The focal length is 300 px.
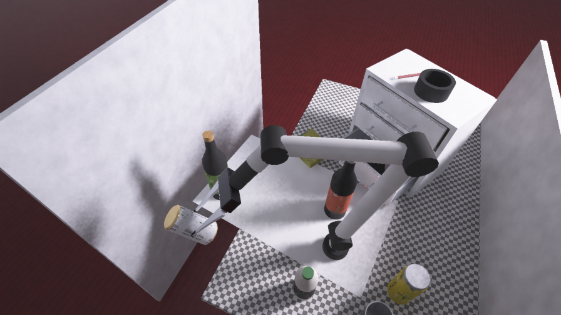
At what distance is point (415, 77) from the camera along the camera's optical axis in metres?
0.95

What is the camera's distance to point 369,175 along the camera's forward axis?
1.04 metres

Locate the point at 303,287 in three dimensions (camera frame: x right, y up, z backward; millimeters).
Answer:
(61, -339, -782)

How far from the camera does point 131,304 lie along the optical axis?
140.8 centimetres

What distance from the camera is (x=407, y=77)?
0.94 m

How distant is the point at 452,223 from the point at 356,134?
1.492 ft

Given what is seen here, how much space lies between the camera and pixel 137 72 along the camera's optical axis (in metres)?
0.84

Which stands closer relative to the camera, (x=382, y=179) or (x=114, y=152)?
(x=382, y=179)

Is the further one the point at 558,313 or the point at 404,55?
the point at 404,55

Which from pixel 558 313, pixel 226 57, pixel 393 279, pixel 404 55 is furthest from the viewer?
pixel 226 57

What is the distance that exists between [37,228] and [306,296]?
5.276ft

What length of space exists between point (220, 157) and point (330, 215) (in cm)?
41.6

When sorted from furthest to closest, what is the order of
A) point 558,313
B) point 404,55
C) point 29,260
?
point 29,260
point 404,55
point 558,313

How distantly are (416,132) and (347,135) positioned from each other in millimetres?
548

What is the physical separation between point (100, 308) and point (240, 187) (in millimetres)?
1186

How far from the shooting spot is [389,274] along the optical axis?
91.6 centimetres

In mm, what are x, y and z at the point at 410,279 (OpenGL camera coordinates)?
(328, -308, -761)

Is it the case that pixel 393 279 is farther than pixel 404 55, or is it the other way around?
pixel 404 55

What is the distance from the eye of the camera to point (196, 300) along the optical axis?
1423 millimetres

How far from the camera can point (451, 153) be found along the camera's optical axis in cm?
100.1

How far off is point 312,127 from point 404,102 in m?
0.47

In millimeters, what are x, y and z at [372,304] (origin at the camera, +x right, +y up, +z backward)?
(247, -395, -806)

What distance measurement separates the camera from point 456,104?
87.1cm
